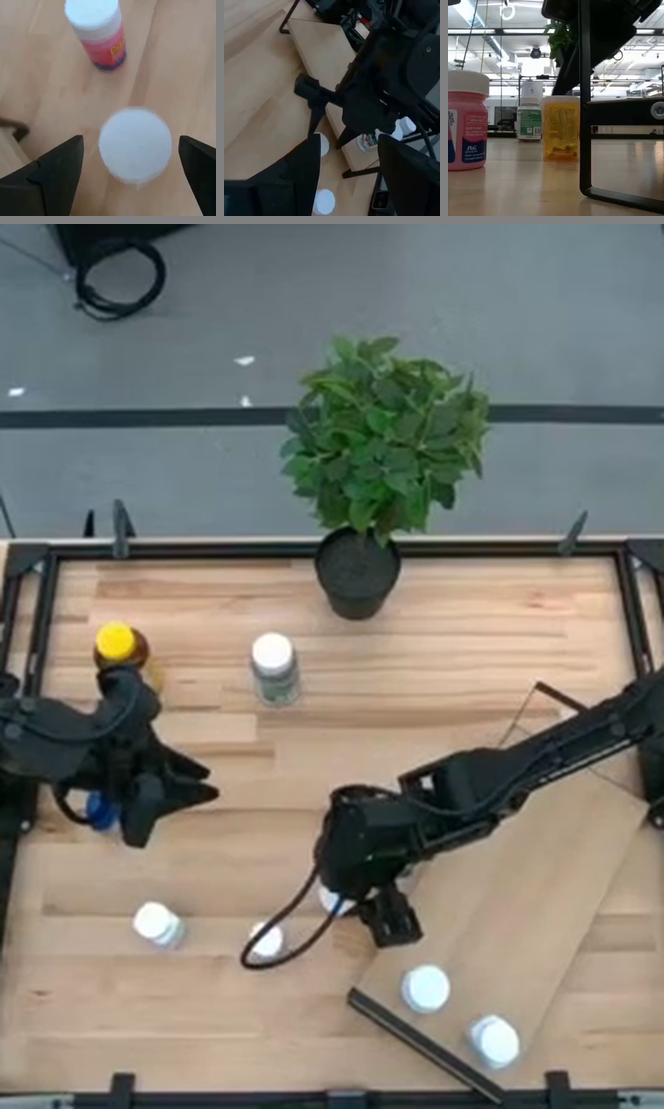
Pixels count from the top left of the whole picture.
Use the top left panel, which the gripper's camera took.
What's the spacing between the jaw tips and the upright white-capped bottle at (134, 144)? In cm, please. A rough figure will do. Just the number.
1
